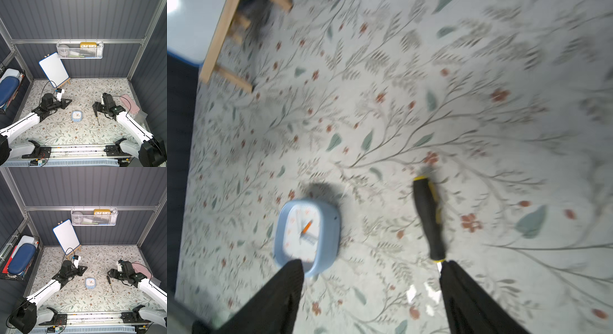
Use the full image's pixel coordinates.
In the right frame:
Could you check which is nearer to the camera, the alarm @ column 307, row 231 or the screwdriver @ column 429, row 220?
screwdriver

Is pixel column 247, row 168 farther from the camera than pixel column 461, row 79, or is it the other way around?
pixel column 247, row 168

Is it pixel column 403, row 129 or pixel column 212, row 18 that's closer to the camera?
pixel column 403, row 129

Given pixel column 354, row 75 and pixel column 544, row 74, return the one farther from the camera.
pixel column 354, row 75

